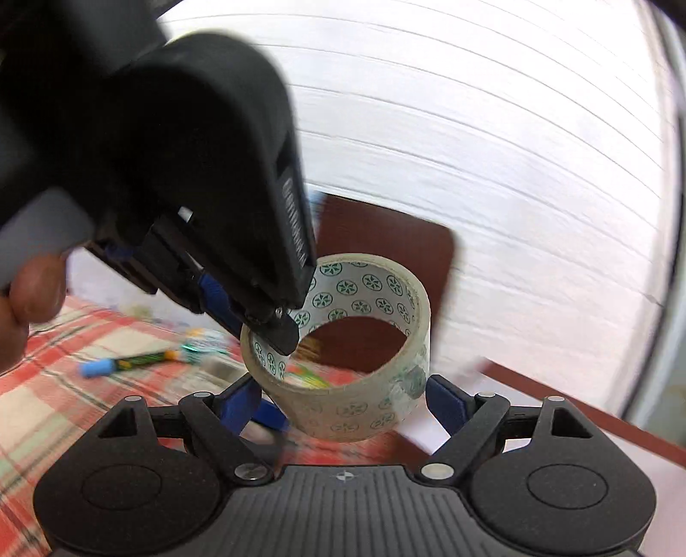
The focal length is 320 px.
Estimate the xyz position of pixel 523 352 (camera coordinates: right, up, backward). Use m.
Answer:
(0.269, -0.079, -0.435)

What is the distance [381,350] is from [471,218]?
0.215 metres

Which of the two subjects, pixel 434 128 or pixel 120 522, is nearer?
pixel 120 522

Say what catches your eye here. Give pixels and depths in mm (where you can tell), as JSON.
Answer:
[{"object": "cloth", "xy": [64, 385]}, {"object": "pen", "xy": [124, 362], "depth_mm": 280}]

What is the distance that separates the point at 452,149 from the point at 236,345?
0.387 metres

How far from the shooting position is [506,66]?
32.9 cm

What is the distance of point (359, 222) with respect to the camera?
386mm

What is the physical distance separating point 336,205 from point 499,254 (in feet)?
0.761

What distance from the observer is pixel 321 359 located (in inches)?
16.71

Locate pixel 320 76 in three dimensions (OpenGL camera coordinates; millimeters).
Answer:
(-39, 309, -355)

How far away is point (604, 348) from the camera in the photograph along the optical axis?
425mm

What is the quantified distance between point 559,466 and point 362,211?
366 mm

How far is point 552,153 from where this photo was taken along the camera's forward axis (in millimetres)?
358

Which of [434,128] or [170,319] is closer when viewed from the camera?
[434,128]

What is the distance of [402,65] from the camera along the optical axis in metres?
0.345

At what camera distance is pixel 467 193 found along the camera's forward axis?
15.19 inches

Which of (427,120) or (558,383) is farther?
(558,383)

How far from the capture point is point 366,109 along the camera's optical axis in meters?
0.365
